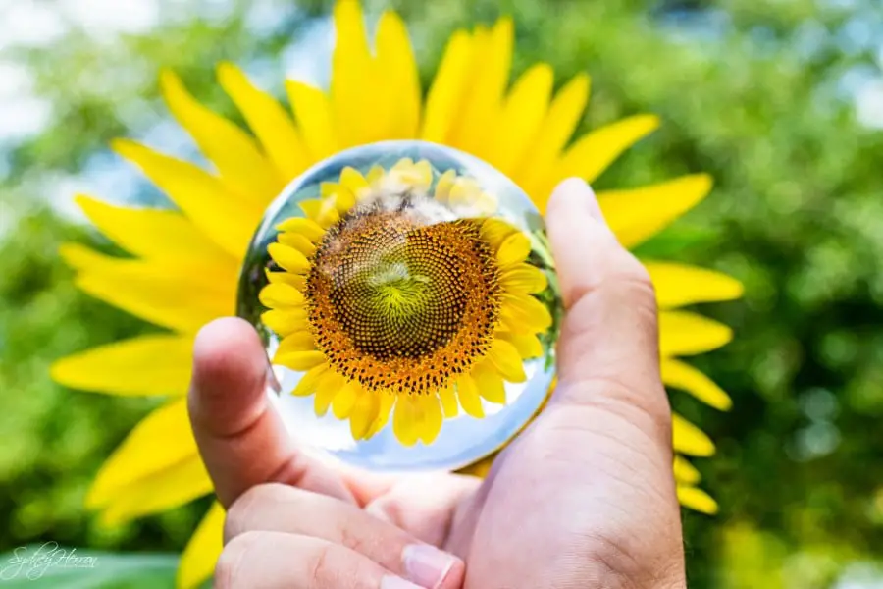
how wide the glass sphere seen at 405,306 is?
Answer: approx. 8.0cm
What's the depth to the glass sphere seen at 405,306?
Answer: approx. 34.4cm
